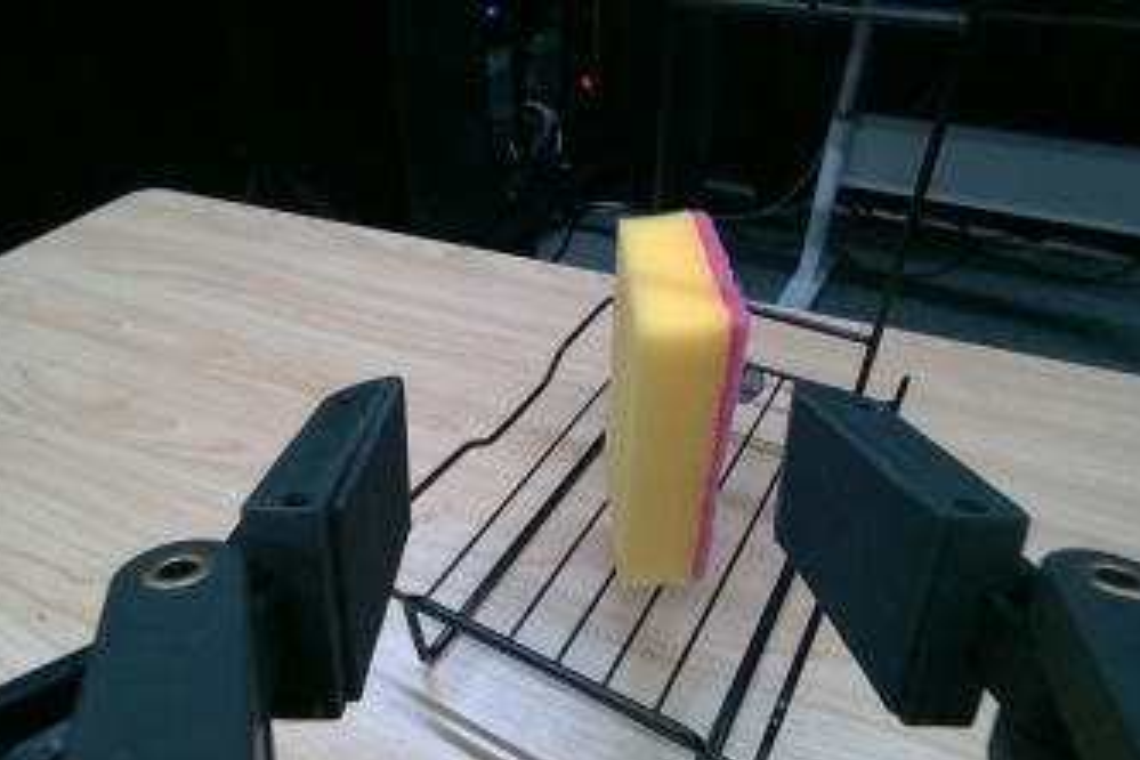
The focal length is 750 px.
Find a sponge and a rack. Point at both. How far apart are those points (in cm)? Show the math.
Sponge: at (682, 320), depth ≈ 19.8 cm
Rack: at (522, 590), depth ≈ 30.6 cm
Gap across the image ≈ 10.7 cm
Depth gap = 30.6 - 19.8 = 10.8 cm
Straight-line distance = sqrt(gap across the image^2 + depth gap^2) = sqrt(10.7^2 + 10.8^2) = 15.2 cm
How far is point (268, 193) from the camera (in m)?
1.594
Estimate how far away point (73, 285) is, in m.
0.535
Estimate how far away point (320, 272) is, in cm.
52.9
